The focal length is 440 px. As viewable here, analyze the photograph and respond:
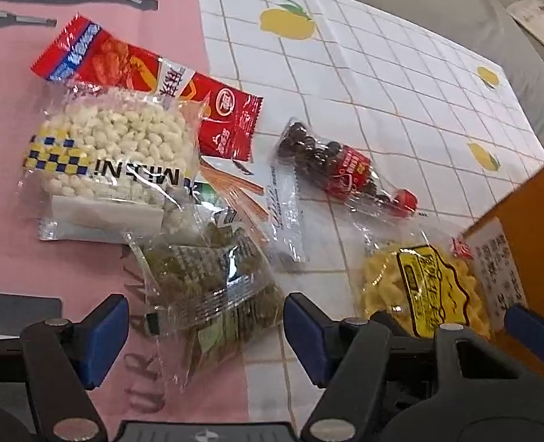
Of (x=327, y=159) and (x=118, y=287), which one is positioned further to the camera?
(x=327, y=159)

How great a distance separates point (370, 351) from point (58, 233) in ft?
0.51

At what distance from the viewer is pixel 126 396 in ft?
0.55

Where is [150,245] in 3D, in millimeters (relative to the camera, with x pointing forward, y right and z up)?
(181, -52, -11)

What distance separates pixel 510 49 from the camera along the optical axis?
691mm

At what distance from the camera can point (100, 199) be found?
0.590 feet

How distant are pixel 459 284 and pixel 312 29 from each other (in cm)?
27.5

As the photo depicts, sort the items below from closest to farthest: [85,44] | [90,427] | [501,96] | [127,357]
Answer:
1. [90,427]
2. [127,357]
3. [85,44]
4. [501,96]

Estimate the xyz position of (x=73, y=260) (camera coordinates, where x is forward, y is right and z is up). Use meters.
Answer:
(0.188, -0.092, -0.019)

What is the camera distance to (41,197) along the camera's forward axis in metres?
0.18

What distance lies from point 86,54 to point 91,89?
0.04 metres

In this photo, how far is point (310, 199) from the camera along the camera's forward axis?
26.9 cm

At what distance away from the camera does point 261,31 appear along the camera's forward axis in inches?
13.93

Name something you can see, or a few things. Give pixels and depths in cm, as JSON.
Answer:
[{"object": "red snack pack", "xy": [157, 78], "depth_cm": 25.2}, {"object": "white puffed-rice pack", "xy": [110, 154], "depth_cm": 19.3}]

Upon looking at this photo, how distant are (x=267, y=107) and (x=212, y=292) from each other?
0.16 metres

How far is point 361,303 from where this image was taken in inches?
9.56

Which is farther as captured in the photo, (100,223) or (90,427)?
(100,223)

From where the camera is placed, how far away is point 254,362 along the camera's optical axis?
201mm
